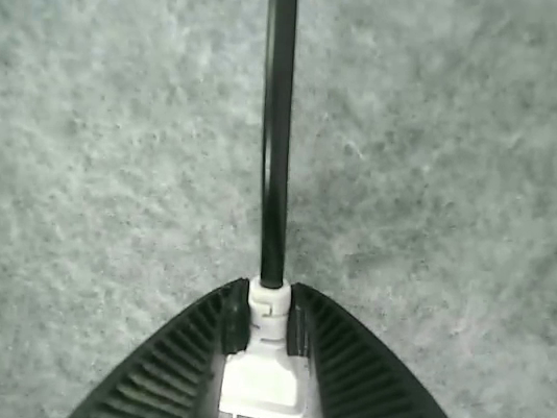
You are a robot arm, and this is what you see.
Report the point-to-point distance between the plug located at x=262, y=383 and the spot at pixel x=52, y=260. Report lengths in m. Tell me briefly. About 0.075 meters.
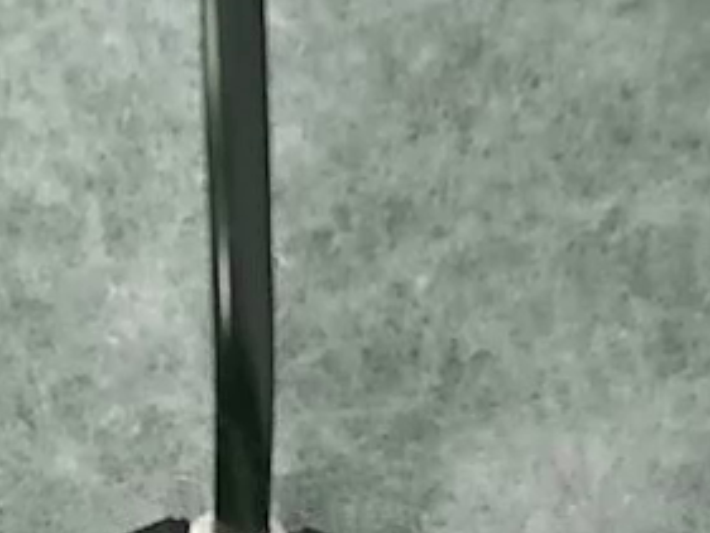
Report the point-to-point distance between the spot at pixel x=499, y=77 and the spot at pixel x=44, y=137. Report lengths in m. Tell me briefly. About 0.056 meters.
